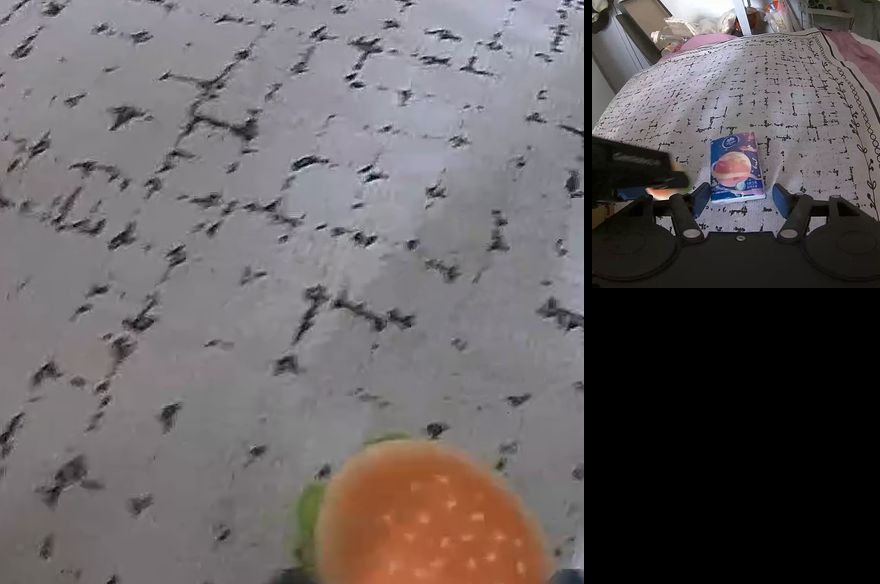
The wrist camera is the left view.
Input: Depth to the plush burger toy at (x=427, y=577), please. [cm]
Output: ~12.7 cm
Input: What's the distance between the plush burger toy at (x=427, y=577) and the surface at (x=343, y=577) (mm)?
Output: ~16 mm
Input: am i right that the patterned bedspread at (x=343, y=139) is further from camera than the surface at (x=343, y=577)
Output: Yes
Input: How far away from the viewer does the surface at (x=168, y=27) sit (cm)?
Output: ~25.7 cm
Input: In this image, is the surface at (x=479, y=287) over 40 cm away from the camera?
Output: No
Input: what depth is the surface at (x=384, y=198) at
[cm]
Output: ~21.3 cm
